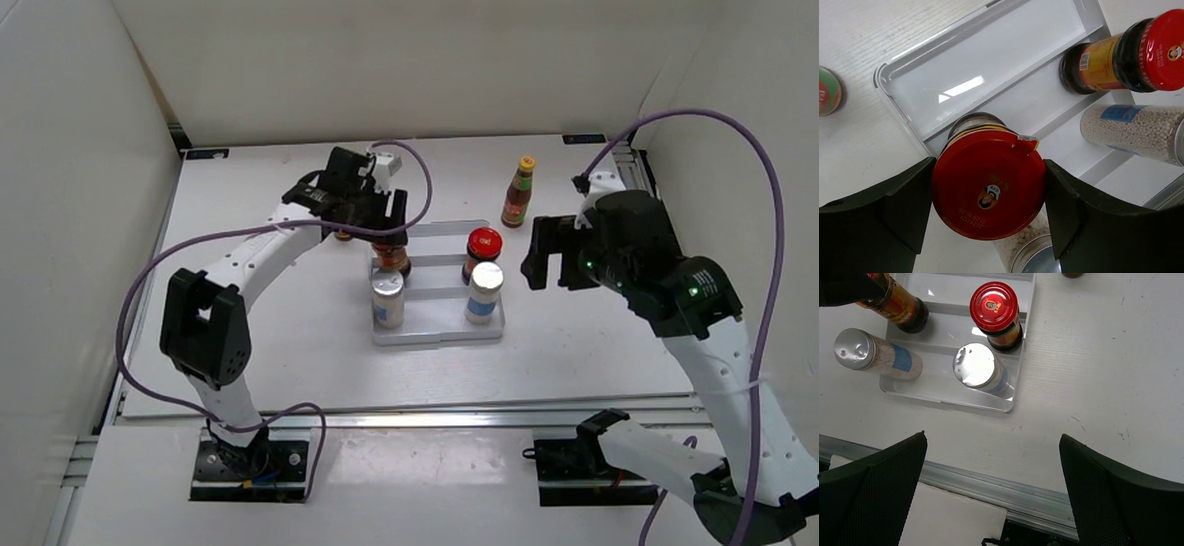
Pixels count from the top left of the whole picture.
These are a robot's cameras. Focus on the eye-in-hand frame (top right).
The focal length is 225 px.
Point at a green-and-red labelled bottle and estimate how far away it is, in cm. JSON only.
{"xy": [827, 91], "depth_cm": 20.2}
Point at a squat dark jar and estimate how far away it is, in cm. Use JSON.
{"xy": [988, 185], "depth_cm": 12.3}
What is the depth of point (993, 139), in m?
0.119
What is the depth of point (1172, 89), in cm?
19.2
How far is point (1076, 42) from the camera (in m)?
0.297
